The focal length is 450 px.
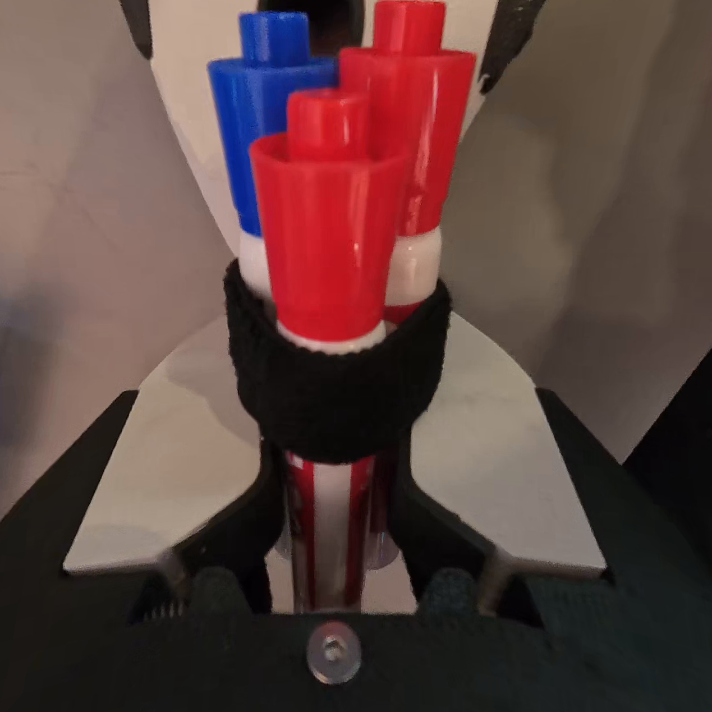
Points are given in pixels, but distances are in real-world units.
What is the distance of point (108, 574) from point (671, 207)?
0.256m

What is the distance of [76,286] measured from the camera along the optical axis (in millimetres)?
199

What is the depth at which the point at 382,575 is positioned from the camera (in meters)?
0.273

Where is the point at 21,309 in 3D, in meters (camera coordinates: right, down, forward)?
(-0.154, -0.021, 0.200)

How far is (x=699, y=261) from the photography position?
22.5 centimetres

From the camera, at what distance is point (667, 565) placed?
64mm

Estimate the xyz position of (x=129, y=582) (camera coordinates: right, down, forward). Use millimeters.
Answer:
(-30, 30, 60)

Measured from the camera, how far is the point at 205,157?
0.279 feet

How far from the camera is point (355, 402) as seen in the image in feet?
0.214

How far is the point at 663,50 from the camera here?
19.1 cm

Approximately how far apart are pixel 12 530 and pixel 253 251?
5.4cm

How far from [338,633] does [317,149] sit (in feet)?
0.174

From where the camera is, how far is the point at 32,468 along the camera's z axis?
227 millimetres

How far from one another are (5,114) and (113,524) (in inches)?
7.68

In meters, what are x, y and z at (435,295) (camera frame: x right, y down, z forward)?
(0.012, -0.010, 0.073)

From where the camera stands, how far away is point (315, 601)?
3.80 inches
